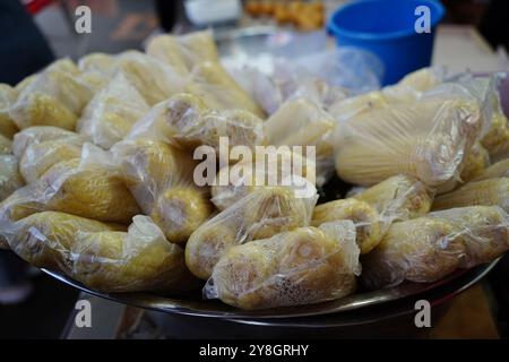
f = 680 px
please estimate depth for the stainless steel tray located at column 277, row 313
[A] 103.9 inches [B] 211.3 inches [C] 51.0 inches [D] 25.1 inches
[D] 25.1 inches
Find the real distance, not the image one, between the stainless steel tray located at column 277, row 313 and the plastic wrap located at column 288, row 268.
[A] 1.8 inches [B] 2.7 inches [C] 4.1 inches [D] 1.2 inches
[A] 1.8 inches
